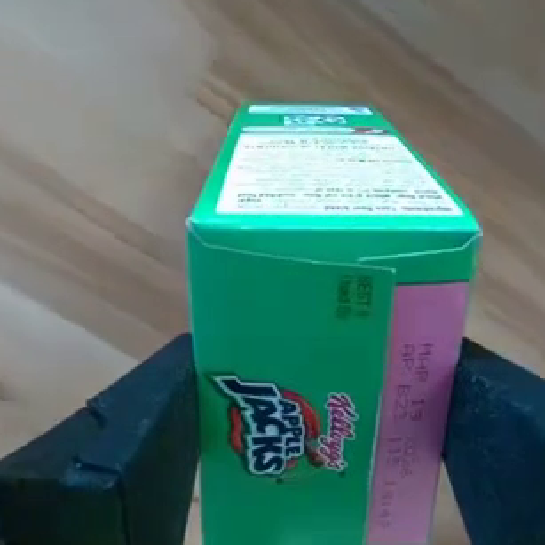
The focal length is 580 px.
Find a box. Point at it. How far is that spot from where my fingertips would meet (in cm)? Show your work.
Where the fingertips would meet: pixel (322, 357), depth ≈ 10.9 cm
Box: pixel (336, 233), depth ≈ 8.4 cm
Ahead = object depth − fingertip depth = 8.4 − 10.9 = -2.5 cm
Right of the fingertips ≈ 0.0 cm
Down from the fingertips ≈ -2.2 cm
Total distance = √(ahead² + right² + down²) = √((-2.5)² + 0.0² + (-2.2)²) = 3.3 cm
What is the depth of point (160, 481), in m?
0.074
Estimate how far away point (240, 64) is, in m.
0.203
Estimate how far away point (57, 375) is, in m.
0.252
